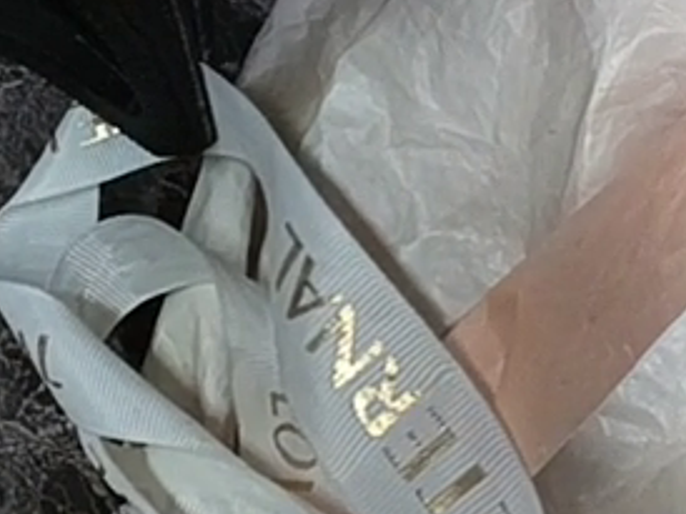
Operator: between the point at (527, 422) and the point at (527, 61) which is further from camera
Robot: The point at (527, 61)
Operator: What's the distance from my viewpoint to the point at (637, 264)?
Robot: 11.4 cm
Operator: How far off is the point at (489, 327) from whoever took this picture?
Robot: 15.2 cm
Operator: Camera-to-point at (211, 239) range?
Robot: 17.9 cm
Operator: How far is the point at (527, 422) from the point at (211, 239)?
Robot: 8.2 cm
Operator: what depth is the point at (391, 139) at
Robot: 18.2 cm
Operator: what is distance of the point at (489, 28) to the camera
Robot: 17.0 cm
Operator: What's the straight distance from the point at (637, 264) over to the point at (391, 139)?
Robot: 7.9 cm
